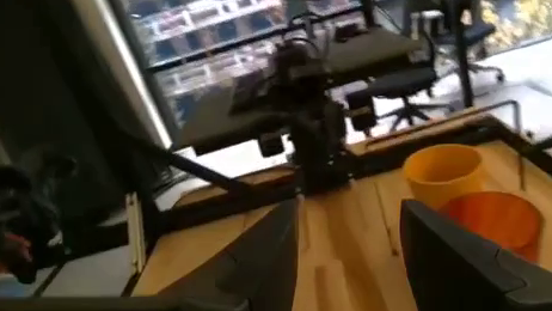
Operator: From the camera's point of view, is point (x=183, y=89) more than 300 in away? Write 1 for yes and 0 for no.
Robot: 0
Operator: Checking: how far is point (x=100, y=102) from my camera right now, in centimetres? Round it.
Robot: about 73 cm
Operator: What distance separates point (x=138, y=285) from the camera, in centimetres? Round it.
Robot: about 71 cm
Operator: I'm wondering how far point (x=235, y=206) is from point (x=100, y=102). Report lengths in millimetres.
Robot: about 322 mm
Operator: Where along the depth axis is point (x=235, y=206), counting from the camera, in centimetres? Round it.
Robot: about 83 cm
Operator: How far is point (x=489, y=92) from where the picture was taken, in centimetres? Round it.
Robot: about 315 cm
